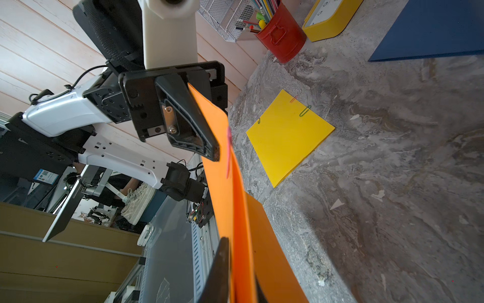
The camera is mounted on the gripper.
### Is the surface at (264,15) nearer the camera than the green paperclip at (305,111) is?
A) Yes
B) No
B

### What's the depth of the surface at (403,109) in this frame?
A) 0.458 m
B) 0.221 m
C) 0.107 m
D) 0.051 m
B

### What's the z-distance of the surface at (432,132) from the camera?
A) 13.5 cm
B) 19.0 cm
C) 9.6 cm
B

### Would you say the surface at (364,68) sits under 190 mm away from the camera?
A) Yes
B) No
B

